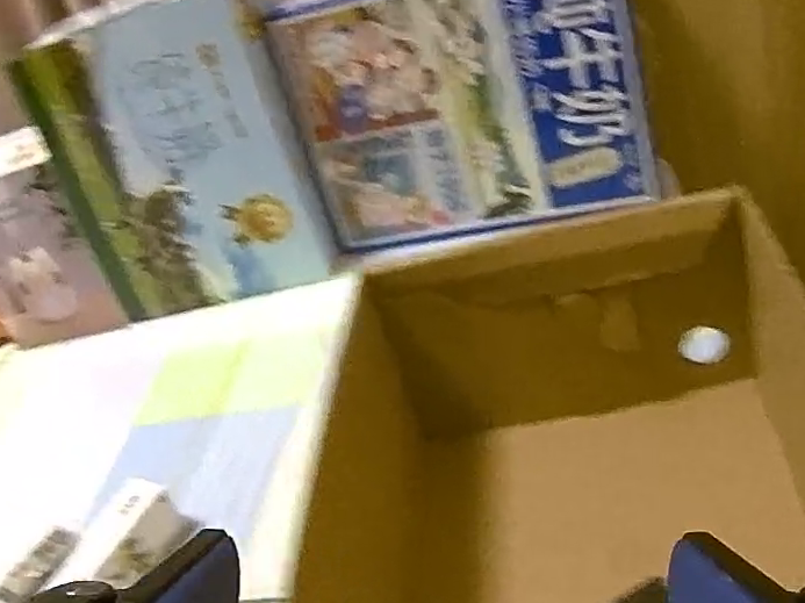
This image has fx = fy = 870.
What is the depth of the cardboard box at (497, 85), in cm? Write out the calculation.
Actual size ≈ 27.6 cm
Endpoints: (305, 129), (636, 54)
Size in pixels = √((636 - 305)² + (129 - 54)²) = 339 px
Distance from the camera = focal length · actual size / size in pixels = 870 · 27.6 / 339 = 70.8 cm
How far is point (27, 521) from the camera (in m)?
0.582
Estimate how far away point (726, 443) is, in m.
0.476
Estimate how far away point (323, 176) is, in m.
0.730
